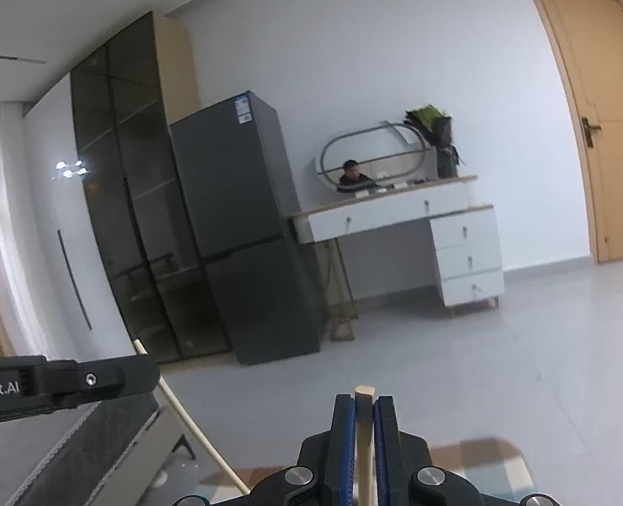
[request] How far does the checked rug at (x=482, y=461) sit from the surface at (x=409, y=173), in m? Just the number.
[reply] 1.809
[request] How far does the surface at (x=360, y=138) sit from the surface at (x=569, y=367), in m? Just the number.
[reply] 1.646
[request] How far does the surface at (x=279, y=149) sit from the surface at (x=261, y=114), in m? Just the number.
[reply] 0.278
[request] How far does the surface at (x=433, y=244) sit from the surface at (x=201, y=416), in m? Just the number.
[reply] 1.400
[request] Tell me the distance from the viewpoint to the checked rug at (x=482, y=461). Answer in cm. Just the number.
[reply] 41.8
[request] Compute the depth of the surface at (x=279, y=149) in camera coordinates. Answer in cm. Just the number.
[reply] 198.7
